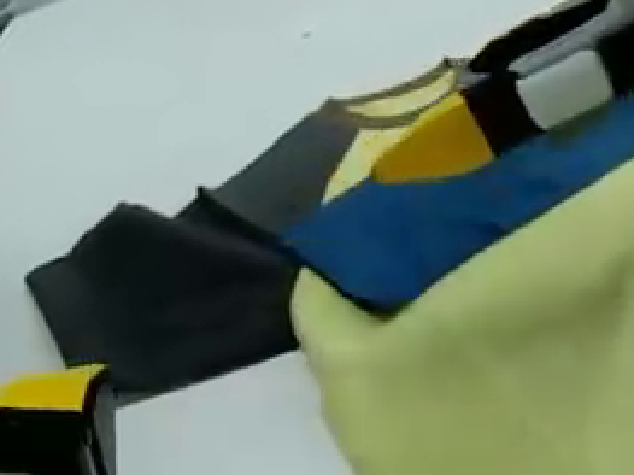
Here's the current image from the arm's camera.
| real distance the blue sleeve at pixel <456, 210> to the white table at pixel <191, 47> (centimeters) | 40.6 |
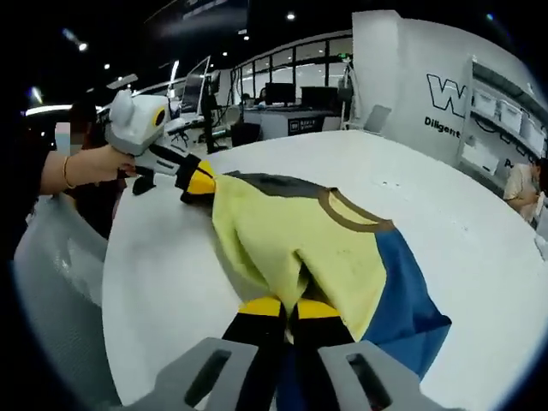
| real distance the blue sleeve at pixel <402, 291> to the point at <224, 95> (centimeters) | 673.3 |
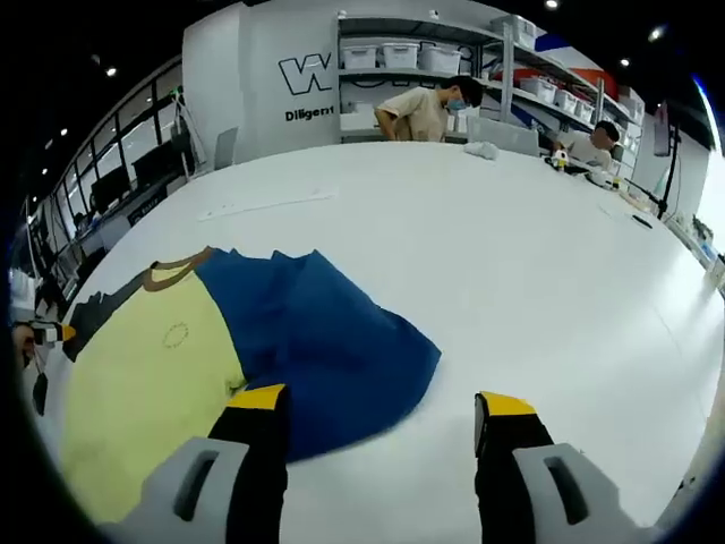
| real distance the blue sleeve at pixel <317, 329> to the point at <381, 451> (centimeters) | 8.7 |
